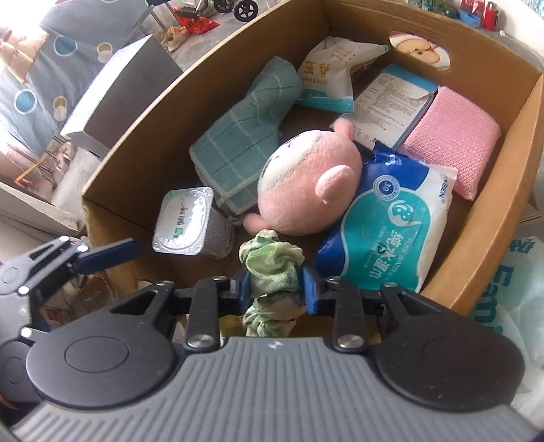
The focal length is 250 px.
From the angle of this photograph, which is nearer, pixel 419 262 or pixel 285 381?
pixel 285 381

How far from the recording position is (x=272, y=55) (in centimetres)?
25.2

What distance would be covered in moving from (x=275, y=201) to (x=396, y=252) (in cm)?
9.8

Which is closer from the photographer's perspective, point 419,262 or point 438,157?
point 419,262

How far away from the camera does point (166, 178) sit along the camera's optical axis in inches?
10.24

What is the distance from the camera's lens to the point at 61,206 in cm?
146.7

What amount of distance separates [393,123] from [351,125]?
0.058m

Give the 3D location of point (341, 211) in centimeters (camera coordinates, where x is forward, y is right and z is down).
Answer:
(18.3, 4.8, 0.0)

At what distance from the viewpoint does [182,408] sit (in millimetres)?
35

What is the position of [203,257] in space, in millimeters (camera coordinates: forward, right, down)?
(255, -77, 48)

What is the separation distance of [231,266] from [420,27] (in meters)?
0.323

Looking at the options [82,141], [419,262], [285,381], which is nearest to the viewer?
[285,381]

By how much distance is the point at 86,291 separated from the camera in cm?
94.6

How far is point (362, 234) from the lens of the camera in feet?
0.585

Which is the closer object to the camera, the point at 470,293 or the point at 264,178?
the point at 470,293

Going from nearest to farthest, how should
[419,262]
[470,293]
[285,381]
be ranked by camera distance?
[285,381] < [470,293] < [419,262]

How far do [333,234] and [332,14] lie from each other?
282mm

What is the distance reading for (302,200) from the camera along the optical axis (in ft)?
0.596

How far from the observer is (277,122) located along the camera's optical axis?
25.3 cm

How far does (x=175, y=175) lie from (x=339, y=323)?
24.8 cm

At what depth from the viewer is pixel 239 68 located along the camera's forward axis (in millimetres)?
239

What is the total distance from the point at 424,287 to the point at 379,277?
0.035 meters

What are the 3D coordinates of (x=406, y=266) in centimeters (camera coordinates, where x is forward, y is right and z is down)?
(16.2, 9.1, 3.9)
